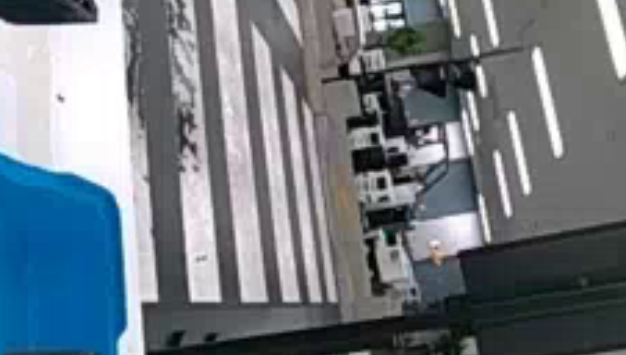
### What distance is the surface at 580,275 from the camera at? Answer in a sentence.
Looking through the camera, the surface at 580,275 is about 1.63m away.

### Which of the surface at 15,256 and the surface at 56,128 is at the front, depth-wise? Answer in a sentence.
Looking at the surface at 15,256 and the surface at 56,128, the camera sits closer to the surface at 15,256.

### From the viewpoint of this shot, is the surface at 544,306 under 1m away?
No.

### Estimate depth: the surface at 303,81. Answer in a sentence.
The distance between the lens and the surface at 303,81 is 6.79m.

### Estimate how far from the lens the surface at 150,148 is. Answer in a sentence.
The surface at 150,148 sits 2.59m from the camera.

